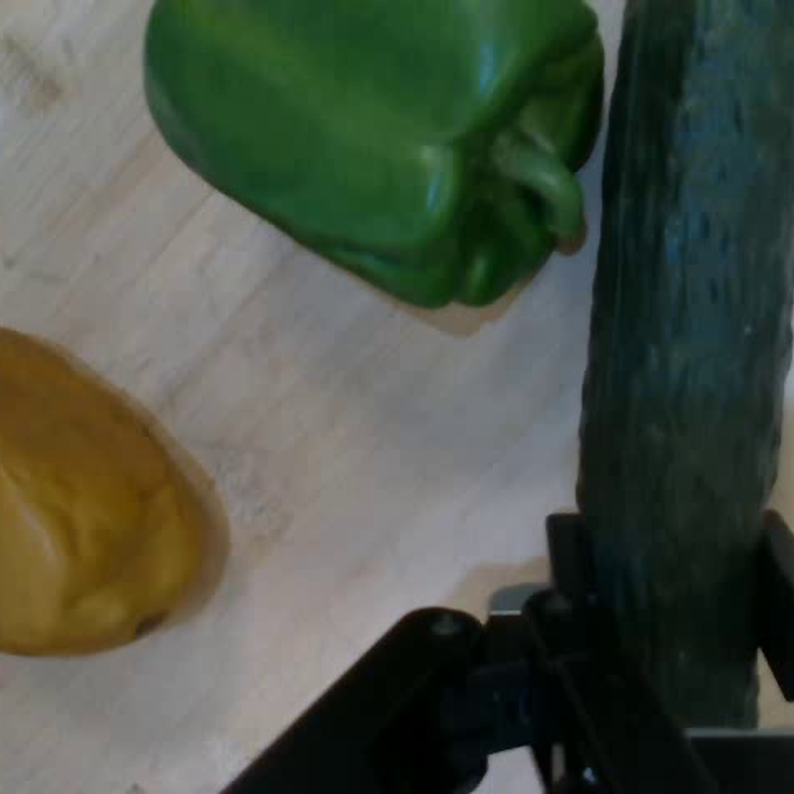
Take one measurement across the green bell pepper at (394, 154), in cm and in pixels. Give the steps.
True size ≈ 8.4 cm
Opposite edges: (177, 154), (589, 154)
Size in pixels = 589 - 177 = 412 px
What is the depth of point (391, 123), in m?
0.174
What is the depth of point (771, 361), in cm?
15.5
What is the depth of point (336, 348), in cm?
24.9
